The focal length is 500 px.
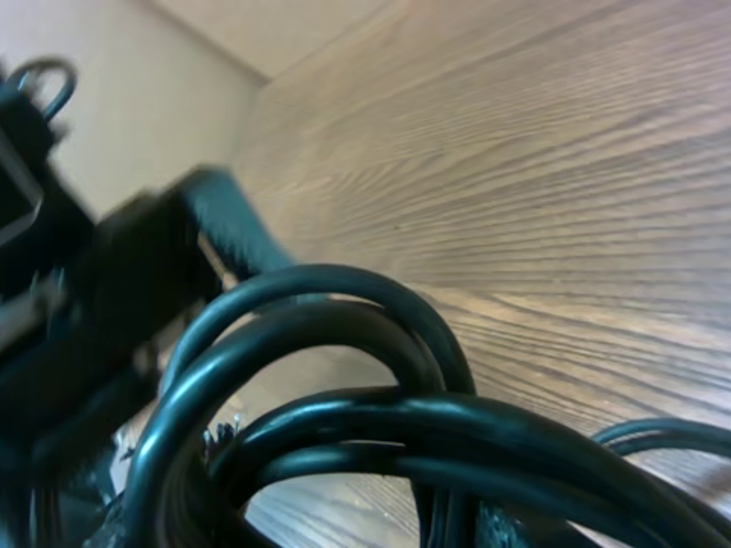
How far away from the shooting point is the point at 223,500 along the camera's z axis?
0.081 meters

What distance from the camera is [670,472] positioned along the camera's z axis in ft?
0.723

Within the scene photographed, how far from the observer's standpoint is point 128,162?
35.76 inches

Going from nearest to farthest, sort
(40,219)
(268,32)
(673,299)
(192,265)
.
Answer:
(40,219) < (192,265) < (673,299) < (268,32)

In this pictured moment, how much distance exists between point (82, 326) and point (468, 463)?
162 mm

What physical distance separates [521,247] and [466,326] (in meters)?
0.064

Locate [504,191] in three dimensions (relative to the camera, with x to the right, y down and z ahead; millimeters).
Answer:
(100, -60, 360)

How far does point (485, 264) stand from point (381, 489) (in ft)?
0.570

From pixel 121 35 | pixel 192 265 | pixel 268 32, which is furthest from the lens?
pixel 121 35

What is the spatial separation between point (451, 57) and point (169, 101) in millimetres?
665

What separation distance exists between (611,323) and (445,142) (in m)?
0.234

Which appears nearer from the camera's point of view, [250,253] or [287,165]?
[250,253]

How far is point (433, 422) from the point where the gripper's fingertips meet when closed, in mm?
28

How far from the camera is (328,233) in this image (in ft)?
1.801

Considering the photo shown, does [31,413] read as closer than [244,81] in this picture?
Yes

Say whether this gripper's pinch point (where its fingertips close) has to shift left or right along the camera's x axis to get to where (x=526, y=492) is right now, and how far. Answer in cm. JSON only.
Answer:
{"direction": "right", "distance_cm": 2.7}

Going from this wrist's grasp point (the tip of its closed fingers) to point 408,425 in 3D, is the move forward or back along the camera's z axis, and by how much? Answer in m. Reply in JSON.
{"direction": "back", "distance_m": 0.020}

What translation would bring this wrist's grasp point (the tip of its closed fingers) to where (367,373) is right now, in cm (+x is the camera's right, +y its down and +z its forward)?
(0.6, 4.7, 31.3)

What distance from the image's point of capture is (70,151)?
856mm

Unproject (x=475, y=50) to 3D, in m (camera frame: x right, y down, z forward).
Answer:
(0.100, -0.204, 0.454)

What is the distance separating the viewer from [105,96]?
2.886 feet

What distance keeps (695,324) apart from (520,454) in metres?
0.209

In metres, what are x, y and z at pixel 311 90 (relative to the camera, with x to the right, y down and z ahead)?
(-0.086, -0.289, 0.774)

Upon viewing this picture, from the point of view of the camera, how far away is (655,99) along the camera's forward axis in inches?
11.55

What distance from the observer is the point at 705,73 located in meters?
0.275

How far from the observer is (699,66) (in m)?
0.279

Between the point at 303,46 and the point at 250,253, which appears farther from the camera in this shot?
the point at 303,46
